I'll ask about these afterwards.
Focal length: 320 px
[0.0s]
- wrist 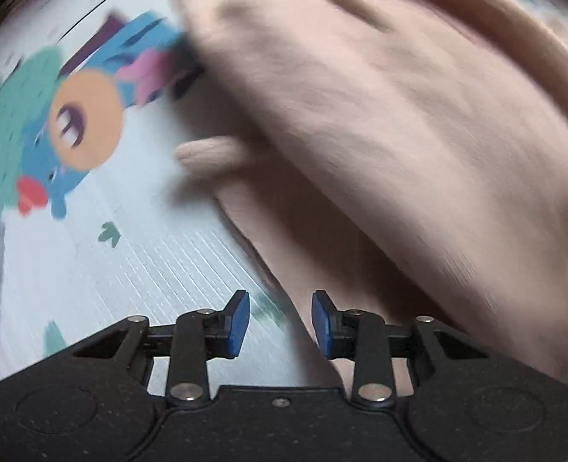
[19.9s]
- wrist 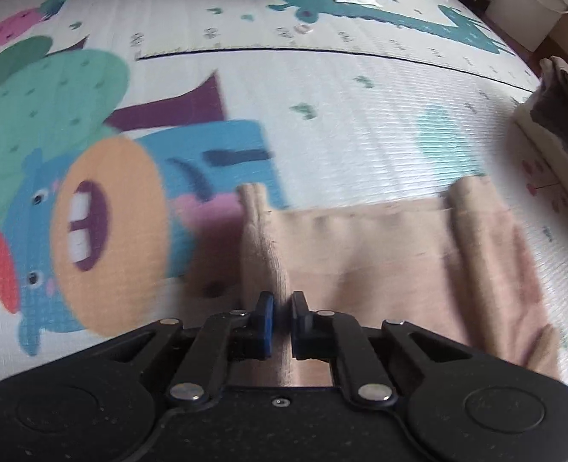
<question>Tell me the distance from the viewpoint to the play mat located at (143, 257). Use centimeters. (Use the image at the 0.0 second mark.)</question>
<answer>23</answer>
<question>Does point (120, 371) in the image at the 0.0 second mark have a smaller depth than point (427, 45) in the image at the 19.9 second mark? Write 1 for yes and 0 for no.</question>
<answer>1</answer>
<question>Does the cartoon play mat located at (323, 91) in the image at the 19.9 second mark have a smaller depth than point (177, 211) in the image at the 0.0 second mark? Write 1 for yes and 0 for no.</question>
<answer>0</answer>
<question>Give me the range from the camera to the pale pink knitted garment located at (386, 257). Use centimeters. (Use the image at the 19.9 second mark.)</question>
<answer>23</answer>
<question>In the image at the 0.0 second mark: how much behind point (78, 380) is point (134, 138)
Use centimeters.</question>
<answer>21</answer>
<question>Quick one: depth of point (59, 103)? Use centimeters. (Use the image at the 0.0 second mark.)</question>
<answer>30</answer>
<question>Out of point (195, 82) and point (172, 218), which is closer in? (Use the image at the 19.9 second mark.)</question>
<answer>point (172, 218)</answer>
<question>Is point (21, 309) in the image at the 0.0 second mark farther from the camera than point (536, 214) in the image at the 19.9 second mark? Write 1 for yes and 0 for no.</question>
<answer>0</answer>
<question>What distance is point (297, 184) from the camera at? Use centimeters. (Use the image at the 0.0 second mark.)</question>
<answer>22</answer>
